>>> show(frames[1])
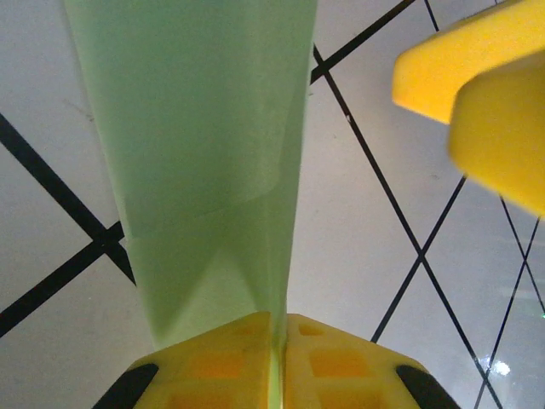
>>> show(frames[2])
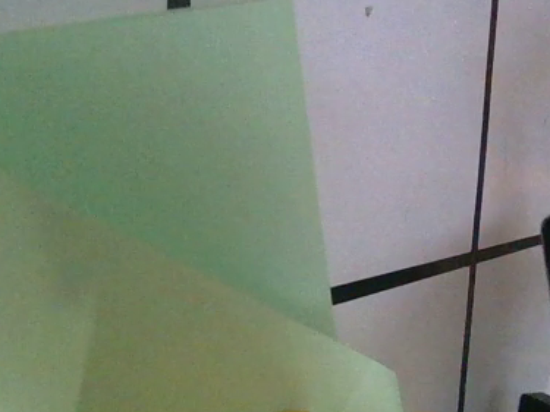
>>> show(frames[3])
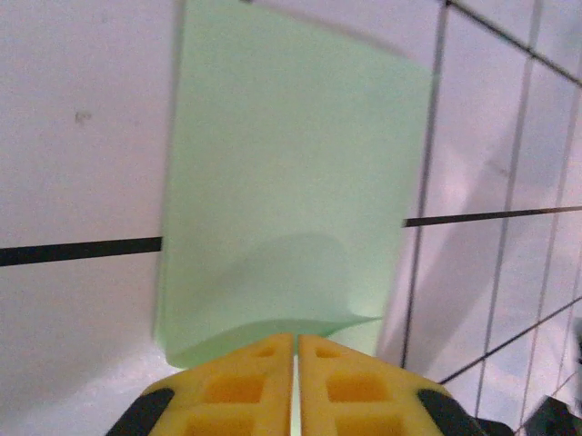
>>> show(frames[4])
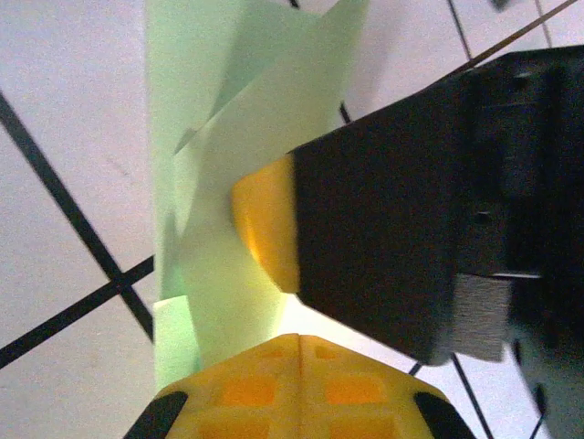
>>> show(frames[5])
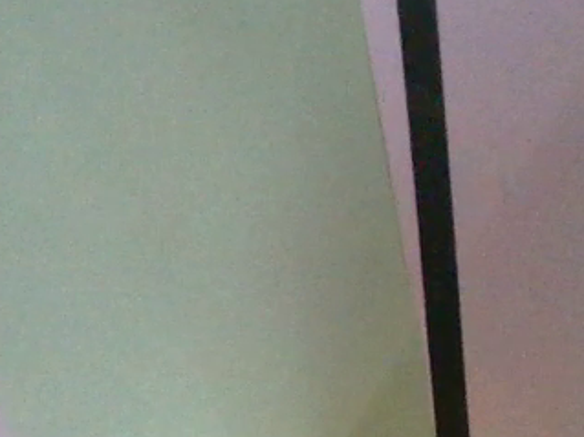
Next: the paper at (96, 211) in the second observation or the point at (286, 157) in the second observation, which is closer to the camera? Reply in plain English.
The paper at (96, 211) in the second observation and the point at (286, 157) in the second observation differ in depth, and the closer of them is the paper at (96, 211) in the second observation.
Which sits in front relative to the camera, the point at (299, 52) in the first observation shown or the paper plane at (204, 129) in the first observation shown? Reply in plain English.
Out of the point at (299, 52) in the first observation shown and the paper plane at (204, 129) in the first observation shown, closest to the camera is the paper plane at (204, 129) in the first observation shown.
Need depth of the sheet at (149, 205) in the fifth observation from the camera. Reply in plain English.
The estimated depth of the sheet at (149, 205) in the fifth observation from the camera is 9.7 centimeters.
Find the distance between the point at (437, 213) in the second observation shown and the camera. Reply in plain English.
The camera's distance to the point at (437, 213) in the second observation shown comes out to 14.3 centimeters.
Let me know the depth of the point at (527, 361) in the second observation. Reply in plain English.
By my estimate, the point at (527, 361) in the second observation is 20.1 centimeters from the camera.
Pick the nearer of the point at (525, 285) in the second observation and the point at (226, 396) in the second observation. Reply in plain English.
In the depth comparison of the point at (525, 285) in the second observation and the point at (226, 396) in the second observation, the closer one is the point at (226, 396) in the second observation.
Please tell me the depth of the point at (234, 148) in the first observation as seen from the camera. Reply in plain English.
The depth at the point at (234, 148) in the first observation is 10.2 centimeters.
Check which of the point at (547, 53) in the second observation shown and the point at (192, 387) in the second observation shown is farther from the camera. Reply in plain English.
When the point at (547, 53) in the second observation shown and the point at (192, 387) in the second observation shown are compared by camera distance, the farther is the point at (547, 53) in the second observation shown.
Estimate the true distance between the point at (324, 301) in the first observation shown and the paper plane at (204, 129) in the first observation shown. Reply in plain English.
Taking depth into account, the point at (324, 301) in the first observation shown and the paper plane at (204, 129) in the first observation shown are 7.5 centimeters apart.
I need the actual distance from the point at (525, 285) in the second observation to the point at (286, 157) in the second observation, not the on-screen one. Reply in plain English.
The direct distance between the point at (525, 285) in the second observation and the point at (286, 157) in the second observation works out to 12.7 centimeters.
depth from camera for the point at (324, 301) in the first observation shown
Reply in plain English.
The point at (324, 301) in the first observation shown is at a depth of 12.4 centimeters.
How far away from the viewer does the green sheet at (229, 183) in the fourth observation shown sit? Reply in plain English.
The green sheet at (229, 183) in the fourth observation shown lies at roughly 11.5 centimeters from the camera.
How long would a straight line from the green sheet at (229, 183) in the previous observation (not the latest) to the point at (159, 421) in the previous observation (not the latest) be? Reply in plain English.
The straight-line distance between the green sheet at (229, 183) in the previous observation (not the latest) and the point at (159, 421) in the previous observation (not the latest) is 7.4 centimeters.
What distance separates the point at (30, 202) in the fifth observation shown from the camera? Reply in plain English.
Measured from the camera, the point at (30, 202) in the fifth observation shown is 12.1 centimeters away.
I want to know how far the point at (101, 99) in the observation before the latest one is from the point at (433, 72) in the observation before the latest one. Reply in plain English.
The distance separating the point at (101, 99) in the observation before the latest one and the point at (433, 72) in the observation before the latest one is roughly 15.0 centimeters.
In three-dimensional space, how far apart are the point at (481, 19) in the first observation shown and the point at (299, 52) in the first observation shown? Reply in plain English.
From the point at (481, 19) in the first observation shown to the point at (299, 52) in the first observation shown it is 5.7 centimeters.
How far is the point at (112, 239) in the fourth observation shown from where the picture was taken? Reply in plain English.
Measured from the camera, the point at (112, 239) in the fourth observation shown is 9.7 centimeters away.
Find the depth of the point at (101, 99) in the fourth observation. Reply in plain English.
The depth at the point at (101, 99) in the fourth observation is 9.7 centimeters.
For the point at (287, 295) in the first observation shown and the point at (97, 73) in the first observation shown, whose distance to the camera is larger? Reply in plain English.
From the camera's viewpoint, the farther of the point at (287, 295) in the first observation shown and the point at (97, 73) in the first observation shown is the point at (287, 295) in the first observation shown.
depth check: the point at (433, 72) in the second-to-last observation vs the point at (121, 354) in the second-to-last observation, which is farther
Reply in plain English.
In terms of distance to the camera, between the point at (433, 72) in the second-to-last observation and the point at (121, 354) in the second-to-last observation the larger belongs to the point at (433, 72) in the second-to-last observation.
